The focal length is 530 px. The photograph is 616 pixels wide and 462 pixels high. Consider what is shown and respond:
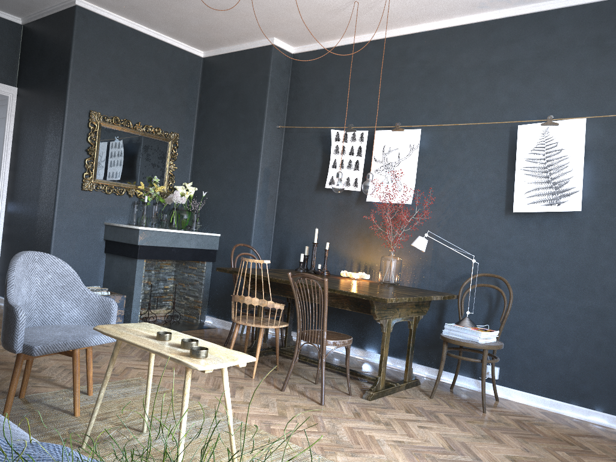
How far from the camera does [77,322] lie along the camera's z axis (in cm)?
308

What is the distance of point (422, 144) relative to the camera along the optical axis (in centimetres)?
462

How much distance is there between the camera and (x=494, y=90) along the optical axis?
167 inches

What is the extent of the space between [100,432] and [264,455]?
0.81 metres

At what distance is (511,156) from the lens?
13.6ft

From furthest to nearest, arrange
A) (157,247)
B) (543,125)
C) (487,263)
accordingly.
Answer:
(157,247) > (487,263) > (543,125)

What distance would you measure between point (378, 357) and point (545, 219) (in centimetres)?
182

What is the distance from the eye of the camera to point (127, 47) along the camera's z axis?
17.6ft

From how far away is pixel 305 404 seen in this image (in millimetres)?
3361

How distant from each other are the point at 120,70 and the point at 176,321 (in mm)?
2619

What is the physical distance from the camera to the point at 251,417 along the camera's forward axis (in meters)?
3.02

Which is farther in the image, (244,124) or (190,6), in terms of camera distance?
(244,124)

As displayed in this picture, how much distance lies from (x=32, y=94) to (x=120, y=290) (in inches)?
86.2

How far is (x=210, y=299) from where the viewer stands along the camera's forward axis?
5756 mm

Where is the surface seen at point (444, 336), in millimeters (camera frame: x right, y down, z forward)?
(977, 693, 3806)

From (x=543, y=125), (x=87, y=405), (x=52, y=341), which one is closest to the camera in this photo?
(x=52, y=341)

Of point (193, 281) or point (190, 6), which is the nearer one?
point (190, 6)

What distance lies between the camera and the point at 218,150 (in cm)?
583

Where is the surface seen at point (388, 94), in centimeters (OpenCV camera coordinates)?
(73, -133, 486)

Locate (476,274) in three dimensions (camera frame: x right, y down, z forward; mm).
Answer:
(1306, 272, 4130)

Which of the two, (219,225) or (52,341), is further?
(219,225)

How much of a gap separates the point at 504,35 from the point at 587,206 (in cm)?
152

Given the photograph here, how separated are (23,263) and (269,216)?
298cm
